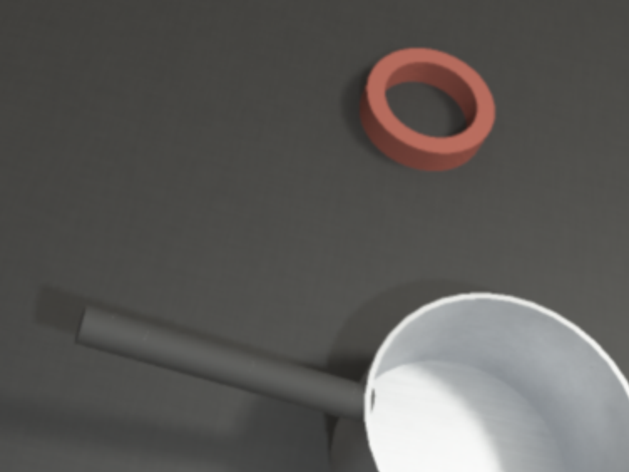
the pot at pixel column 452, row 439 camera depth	25.0in
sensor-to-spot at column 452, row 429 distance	25.2in
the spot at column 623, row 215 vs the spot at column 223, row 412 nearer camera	the spot at column 223, row 412
